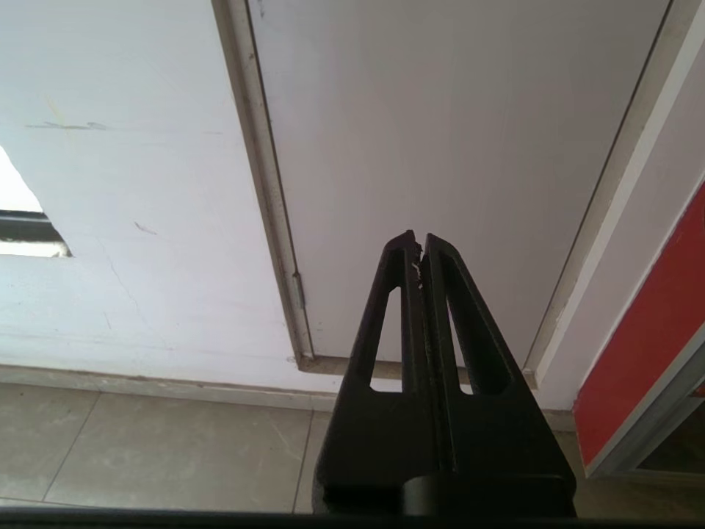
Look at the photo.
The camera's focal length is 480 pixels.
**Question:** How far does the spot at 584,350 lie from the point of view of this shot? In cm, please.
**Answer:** 94.0

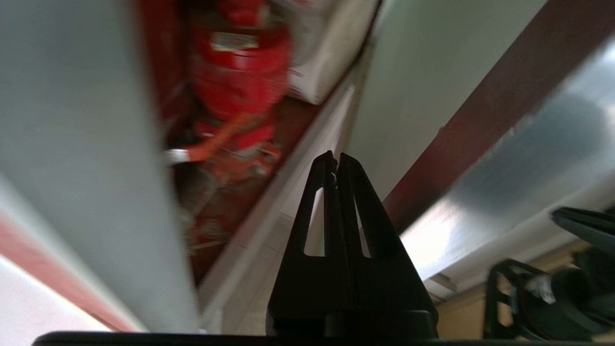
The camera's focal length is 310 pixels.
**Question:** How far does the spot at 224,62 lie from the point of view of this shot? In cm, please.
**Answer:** 28.1

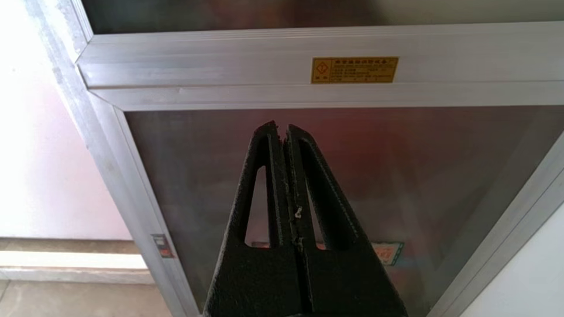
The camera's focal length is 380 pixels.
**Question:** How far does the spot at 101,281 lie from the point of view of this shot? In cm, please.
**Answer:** 120.2

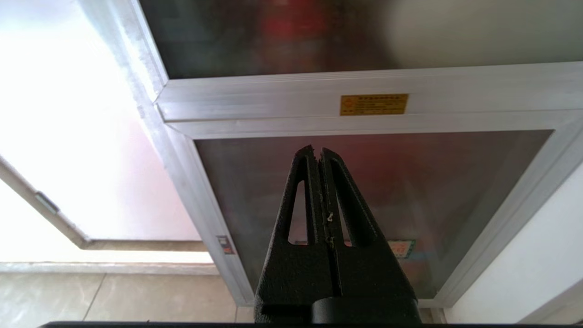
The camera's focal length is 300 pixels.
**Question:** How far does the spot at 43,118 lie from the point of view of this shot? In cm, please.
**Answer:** 73.3

